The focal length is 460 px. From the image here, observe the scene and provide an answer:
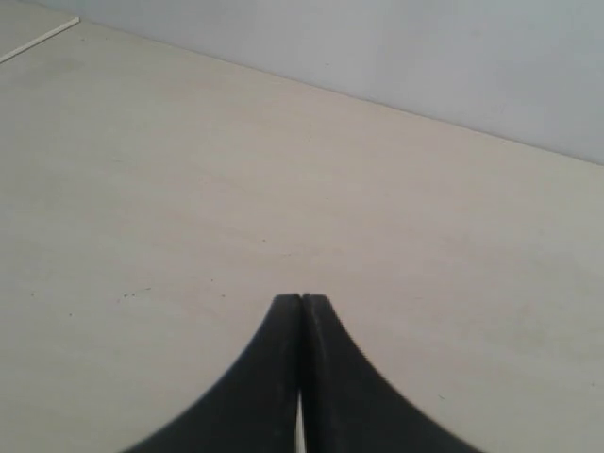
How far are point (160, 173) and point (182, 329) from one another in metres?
0.173

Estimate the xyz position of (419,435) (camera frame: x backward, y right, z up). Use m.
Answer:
(-0.062, 0.016, -0.031)

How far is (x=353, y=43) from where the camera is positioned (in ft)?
1.993

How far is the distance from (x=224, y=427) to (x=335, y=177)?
42.6 centimetres

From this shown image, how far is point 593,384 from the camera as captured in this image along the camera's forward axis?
345 millimetres

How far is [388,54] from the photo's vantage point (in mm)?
611

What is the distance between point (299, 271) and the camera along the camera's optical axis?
36.6 cm

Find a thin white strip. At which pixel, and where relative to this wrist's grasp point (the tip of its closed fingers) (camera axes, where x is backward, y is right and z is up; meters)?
(37, 41), offset (-0.455, -0.323, 0.232)

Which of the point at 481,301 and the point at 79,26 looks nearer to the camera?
the point at 481,301

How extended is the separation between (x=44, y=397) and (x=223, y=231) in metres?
0.171

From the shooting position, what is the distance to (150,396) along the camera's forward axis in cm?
26.4

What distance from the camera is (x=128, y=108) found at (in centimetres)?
50.0

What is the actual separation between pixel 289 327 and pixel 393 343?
25.6 centimetres

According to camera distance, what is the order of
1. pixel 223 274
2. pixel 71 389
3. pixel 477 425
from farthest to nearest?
1. pixel 223 274
2. pixel 477 425
3. pixel 71 389

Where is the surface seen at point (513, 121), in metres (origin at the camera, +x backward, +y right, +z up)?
(-0.653, 0.298, 0.117)

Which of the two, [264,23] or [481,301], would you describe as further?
[264,23]

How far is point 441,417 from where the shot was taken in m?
0.295

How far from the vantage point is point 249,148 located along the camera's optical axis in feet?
1.610
